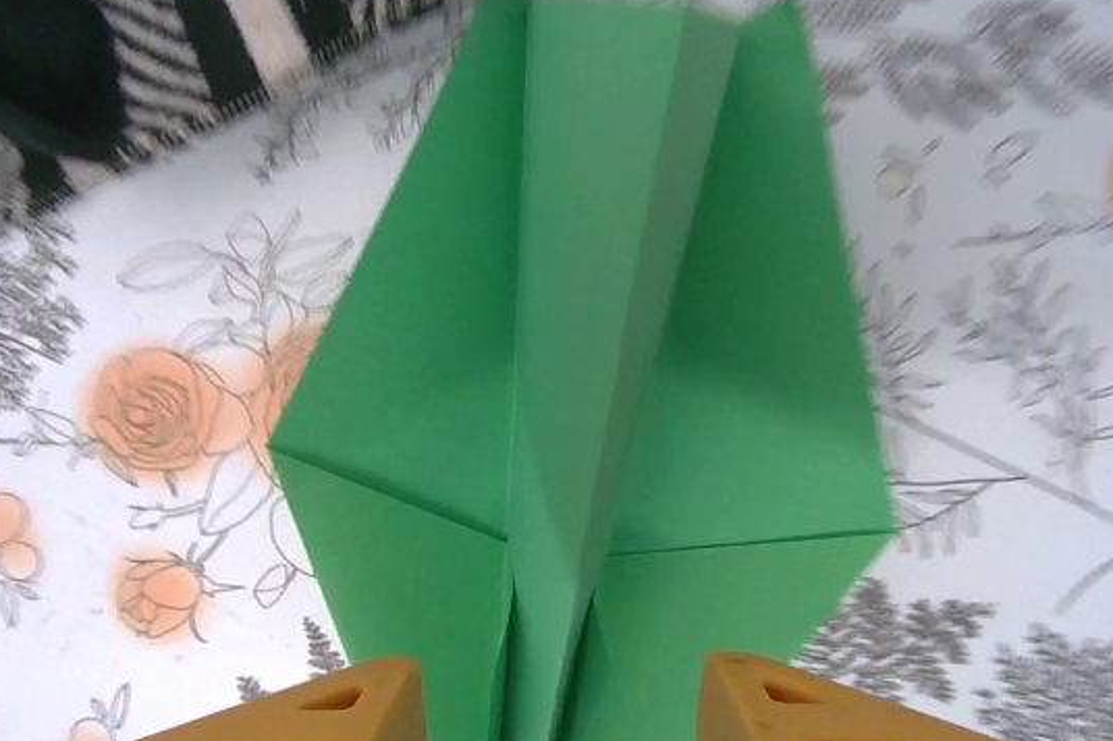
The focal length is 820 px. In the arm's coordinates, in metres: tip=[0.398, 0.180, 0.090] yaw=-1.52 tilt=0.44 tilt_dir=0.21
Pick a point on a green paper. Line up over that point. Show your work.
Green paper: at (580, 459)
Spot straight below the gripper: (579, 606)
Error right in the image ≈ 0.000 m
Error up in the image ≈ 0.024 m
Image right, in the arm's axes = (cos(yaw), sin(yaw)) = (cos(-1.52), sin(-1.52)) = (0.051, -0.999)
Image up, in the arm's axes = (-sin(yaw), cos(yaw)) = (0.999, 0.051)
Move = error right × image right + error up × image up = 0.000 × (0.051, -0.999) + 0.024 × (0.999, 0.051) = (0.024, 0.001) m
Goal = tip + move = (0.398, 0.180) + (0.024, 0.001) = (0.422, 0.181) m
Distance to move = √(0.024² + 0.001²) = 0.024 m
Already lined up (within 0.02 m)? 0.024 ≥ 0.02, so no
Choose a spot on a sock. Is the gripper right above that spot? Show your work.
Sock: at (71, 40)
Spot straight below the gripper: (579, 606)
Error right in the image ≈ -0.099 m
Error up in the image ≈ 0.103 m
Image right, in the arm's axes = (cos(yaw), sin(yaw)) = (cos(-1.52), sin(-1.52)) = (0.051, -0.999)
Image up, in the arm's axes = (-sin(yaw), cos(yaw)) = (0.999, 0.051)
Move = error right × image right + error up × image up = -0.099 × (0.051, -0.999) + 0.103 × (0.999, 0.051) = (0.098, 0.104) m
Goal = tip + move = (0.398, 0.180) + (0.098, 0.104) = (0.496, 0.284) m
Distance to move = √(0.098² + 0.104²) = 0.143 m
Lined up (within 0.02 m)? 0.143 ≥ 0.02, so no
